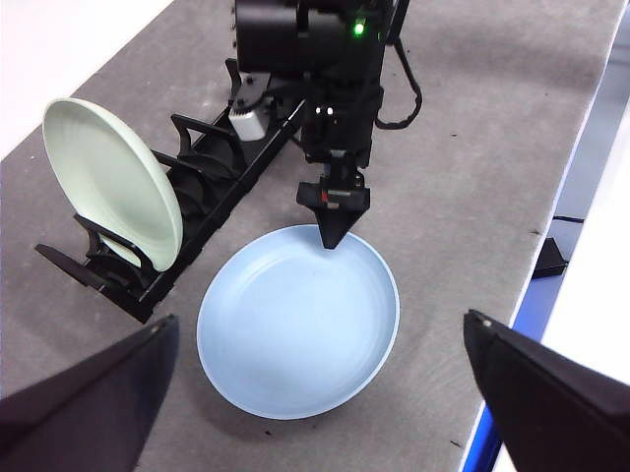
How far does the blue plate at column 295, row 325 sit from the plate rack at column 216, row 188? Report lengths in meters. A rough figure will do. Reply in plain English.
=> It comes to 0.21 m.
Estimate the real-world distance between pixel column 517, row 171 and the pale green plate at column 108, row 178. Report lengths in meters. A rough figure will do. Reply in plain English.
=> 0.45 m
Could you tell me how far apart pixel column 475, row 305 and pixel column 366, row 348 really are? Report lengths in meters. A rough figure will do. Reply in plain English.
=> My estimate is 0.11 m.
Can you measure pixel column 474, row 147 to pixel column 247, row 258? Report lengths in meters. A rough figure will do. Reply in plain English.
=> 0.29 m or so.
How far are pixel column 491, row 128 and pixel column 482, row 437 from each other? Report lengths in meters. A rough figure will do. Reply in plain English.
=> About 0.35 m.
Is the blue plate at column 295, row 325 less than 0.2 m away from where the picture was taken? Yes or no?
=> no
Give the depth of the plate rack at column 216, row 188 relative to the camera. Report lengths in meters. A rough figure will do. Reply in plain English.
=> Approximately 0.55 m.
